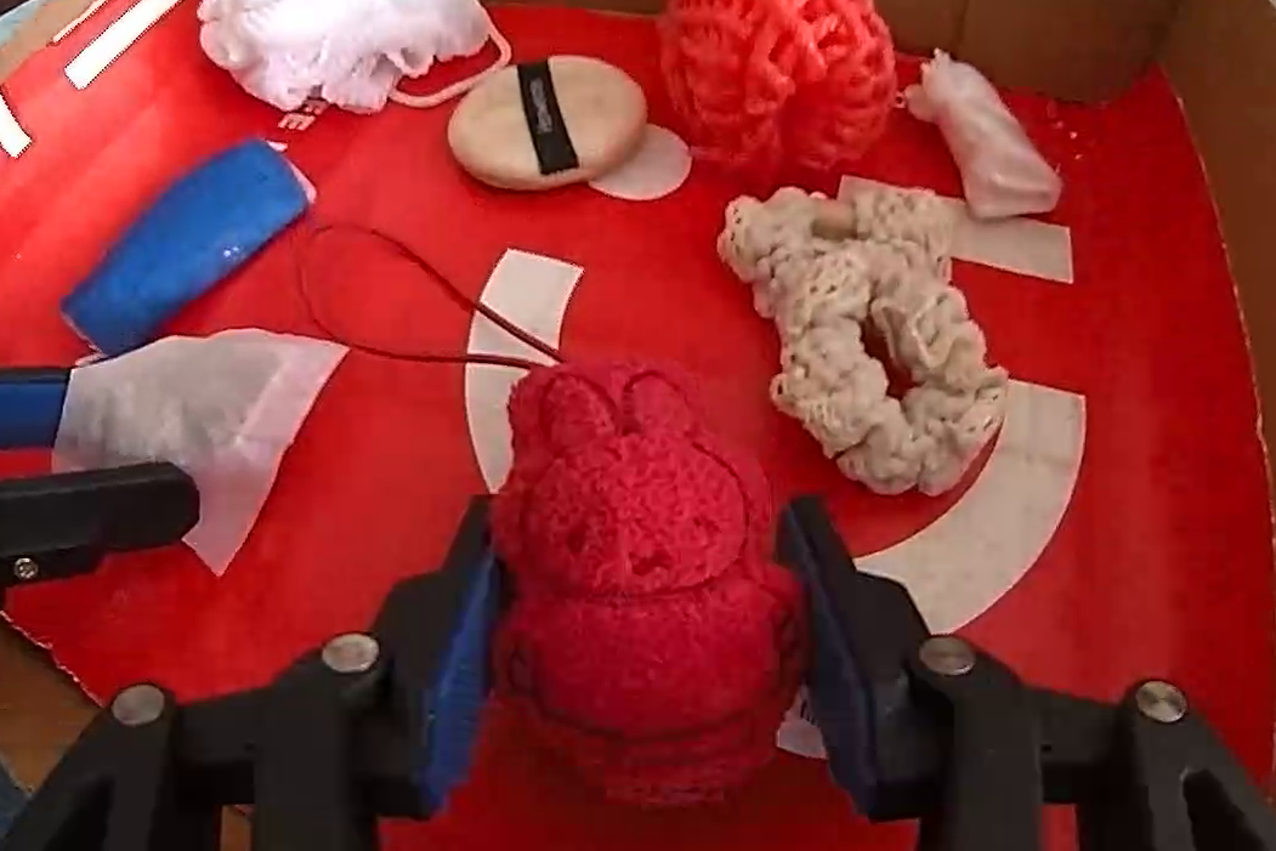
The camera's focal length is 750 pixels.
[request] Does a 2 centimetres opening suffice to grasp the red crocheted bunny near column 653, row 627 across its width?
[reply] No
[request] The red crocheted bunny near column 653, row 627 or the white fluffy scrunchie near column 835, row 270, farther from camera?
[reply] The white fluffy scrunchie
